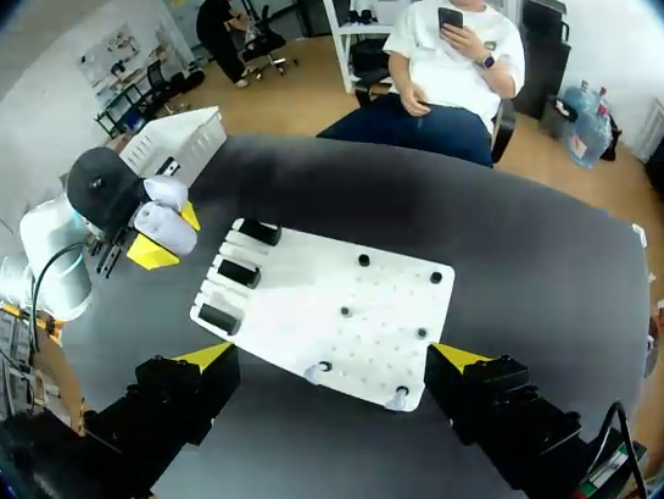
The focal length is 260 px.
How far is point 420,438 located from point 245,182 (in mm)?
432

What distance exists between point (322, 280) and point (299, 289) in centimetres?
2.9

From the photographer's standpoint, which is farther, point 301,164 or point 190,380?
point 301,164

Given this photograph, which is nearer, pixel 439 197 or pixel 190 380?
pixel 190 380

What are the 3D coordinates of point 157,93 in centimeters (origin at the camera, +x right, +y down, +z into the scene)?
(-219.9, -197.5, 223.9)

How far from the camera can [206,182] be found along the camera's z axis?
1.429 ft

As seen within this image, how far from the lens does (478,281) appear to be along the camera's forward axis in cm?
25.1

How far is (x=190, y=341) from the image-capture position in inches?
11.59

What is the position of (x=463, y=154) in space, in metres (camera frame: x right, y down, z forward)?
(0.388, -0.287, 0.660)

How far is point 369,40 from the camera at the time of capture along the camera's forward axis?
1434mm

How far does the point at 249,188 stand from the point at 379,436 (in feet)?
1.264

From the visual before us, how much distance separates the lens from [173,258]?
6.09 inches

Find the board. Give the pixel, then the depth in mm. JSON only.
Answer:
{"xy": [330, 304], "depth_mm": 272}

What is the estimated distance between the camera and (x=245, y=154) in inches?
17.48

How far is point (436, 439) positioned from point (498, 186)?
0.325 m

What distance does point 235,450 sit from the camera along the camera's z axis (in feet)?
0.715

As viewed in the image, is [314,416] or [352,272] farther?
[352,272]

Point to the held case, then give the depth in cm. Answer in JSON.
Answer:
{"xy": [166, 227], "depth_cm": 13.8}

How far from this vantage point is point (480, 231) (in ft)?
0.905
